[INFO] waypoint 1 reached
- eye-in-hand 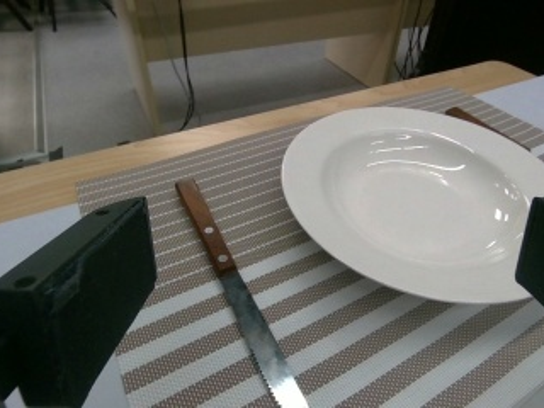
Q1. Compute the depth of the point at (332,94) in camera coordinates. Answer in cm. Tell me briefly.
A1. Estimated at 201.5 cm.

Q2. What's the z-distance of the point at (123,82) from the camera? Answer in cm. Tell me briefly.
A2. 207.7 cm.

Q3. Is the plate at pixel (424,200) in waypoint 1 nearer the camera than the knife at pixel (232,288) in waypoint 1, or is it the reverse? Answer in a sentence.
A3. The knife is the nearer one.

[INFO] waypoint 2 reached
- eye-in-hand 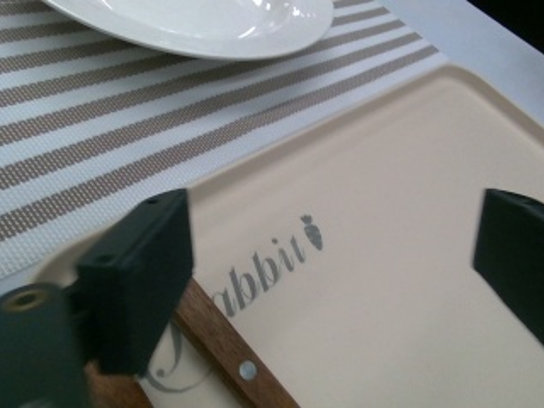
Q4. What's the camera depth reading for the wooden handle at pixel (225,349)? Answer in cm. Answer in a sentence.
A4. It's about 13.4 cm away.

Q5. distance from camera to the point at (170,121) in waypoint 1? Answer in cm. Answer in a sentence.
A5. I'd estimate 181.0 cm.

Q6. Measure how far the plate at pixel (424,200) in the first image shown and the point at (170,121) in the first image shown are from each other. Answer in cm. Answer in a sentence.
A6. My estimate is 167.7 cm.

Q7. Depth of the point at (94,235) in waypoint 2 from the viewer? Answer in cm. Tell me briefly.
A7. Close to 13.3 cm.

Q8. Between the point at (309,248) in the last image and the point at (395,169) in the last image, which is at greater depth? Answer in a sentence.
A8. The point at (395,169) in the last image is deeper.

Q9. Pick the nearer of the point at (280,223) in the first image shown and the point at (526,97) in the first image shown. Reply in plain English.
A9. Should be the point at (280,223) in the first image shown.

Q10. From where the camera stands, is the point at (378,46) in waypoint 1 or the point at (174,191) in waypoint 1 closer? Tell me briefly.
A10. The point at (174,191) in waypoint 1, I think.

